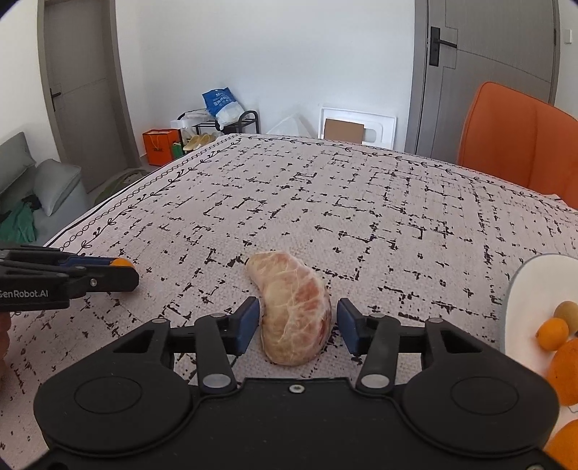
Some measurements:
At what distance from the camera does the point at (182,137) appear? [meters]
1.894 meters.
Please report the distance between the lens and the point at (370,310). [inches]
6.6 inches.
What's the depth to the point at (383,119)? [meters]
1.413 meters.
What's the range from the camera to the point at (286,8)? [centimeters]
120.0 centimeters.
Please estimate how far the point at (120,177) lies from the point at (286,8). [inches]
83.2 inches.
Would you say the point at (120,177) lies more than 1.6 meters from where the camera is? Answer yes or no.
Yes.
